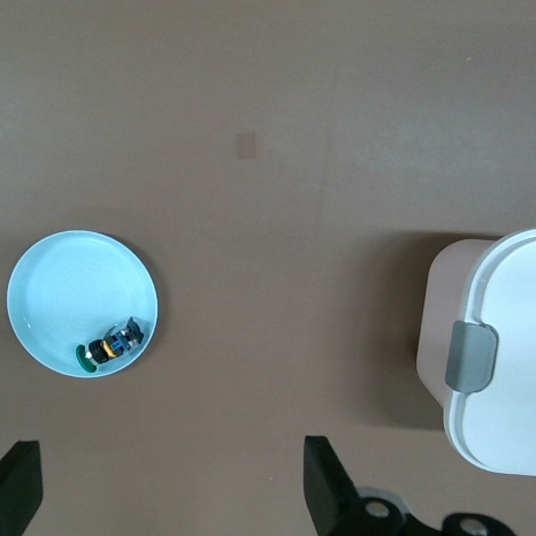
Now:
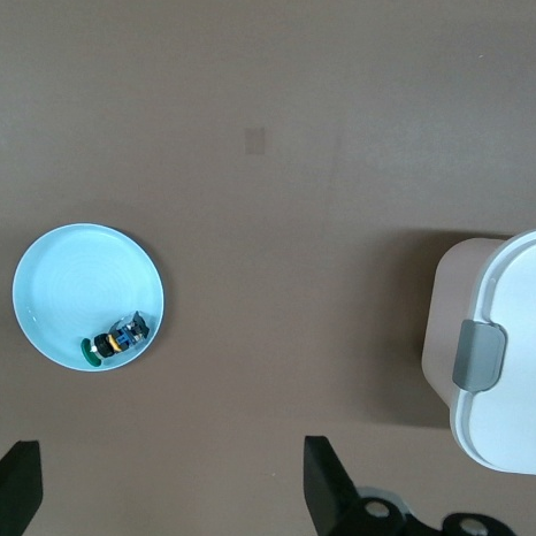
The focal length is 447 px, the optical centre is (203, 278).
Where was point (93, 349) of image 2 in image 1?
[88, 355]
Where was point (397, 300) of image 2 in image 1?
[391, 302]
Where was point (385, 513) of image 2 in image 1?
on the gripper
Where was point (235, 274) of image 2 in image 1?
[228, 278]
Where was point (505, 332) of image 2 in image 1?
[496, 333]
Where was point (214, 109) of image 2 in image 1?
[205, 115]
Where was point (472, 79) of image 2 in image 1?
[460, 82]
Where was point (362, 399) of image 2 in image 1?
[358, 402]
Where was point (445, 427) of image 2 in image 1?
[439, 428]
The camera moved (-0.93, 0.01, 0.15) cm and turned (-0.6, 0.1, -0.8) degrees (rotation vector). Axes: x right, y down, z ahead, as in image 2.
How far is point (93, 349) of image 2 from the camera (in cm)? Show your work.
Match in image 1: (88, 355)
Lens distortion: small
Without the rotation = (88, 355) rotated by (0.6, -0.1, 0.8) degrees = (86, 349)
Parallax in x = 86 − 93 = -7 px, too small to triangulate
Depth by eye ≈ 53.3 cm
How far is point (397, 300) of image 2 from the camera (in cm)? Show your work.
Match in image 1: (391, 302)
Lens distortion: small
Without the rotation = (391, 302) rotated by (0.6, -0.1, 0.8) degrees = (390, 300)
Parallax in x = 390 − 397 = -7 px, too small to triangulate
Depth by eye ≈ 54.5 cm
